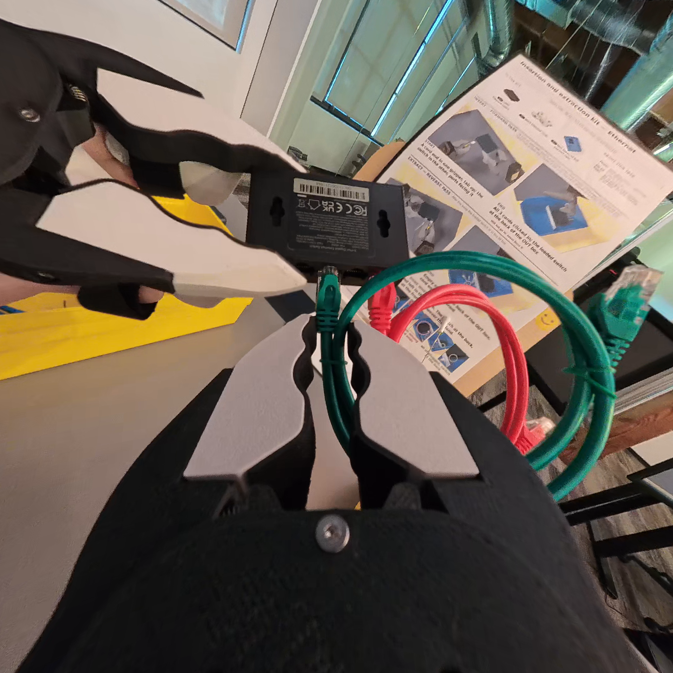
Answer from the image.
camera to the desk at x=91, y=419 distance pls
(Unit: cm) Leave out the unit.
28.1
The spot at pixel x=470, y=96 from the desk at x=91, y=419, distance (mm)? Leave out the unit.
610
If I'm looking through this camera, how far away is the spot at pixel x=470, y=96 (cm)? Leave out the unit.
39.4
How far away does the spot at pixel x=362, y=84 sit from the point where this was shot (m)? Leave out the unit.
3.966
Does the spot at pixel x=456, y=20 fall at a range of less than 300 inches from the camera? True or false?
true
